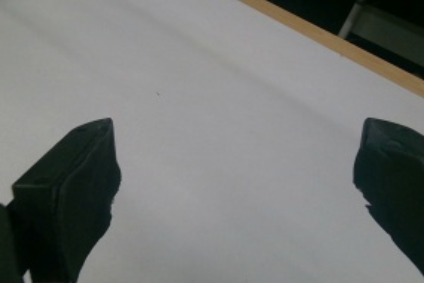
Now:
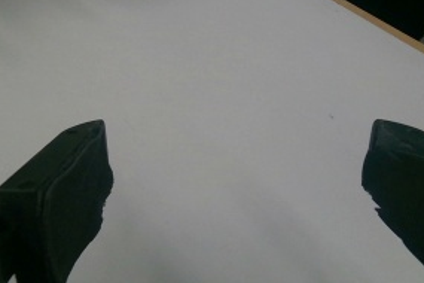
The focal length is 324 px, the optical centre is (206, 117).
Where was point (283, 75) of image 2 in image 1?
[118, 59]
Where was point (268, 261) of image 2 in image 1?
hidden
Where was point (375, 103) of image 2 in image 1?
[213, 77]
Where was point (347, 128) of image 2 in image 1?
[170, 103]
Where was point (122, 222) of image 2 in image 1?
out of view
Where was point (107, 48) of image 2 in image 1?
out of view
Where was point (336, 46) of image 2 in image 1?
[193, 27]
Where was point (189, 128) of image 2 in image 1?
out of view
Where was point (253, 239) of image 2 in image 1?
hidden
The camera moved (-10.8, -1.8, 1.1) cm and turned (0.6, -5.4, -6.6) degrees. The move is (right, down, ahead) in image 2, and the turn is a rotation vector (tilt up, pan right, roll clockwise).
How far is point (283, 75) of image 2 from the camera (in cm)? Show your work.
Same point in image 1: (118, 59)
Lens distortion: small
Without the rotation = (118, 59) rotated by (-0.6, 5.4, 6.6) degrees = (157, 56)
Parallax in x = 157 - 283 = -126 px
Pixels from centre = 157 - 206 = -49 px
Depth = (focal length · move right - pixels from centre · move ahead) / parallax = (324 · (-10.8) - (-49) · 1.1) / (-126) = (-3499.2 - (-53.9)) / (-126) = -3445.3 / (-126) = 27.3 cm
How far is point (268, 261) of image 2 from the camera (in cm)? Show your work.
Same point in image 1: hidden, so can't triangulate
Depth ≈ 15.1 cm
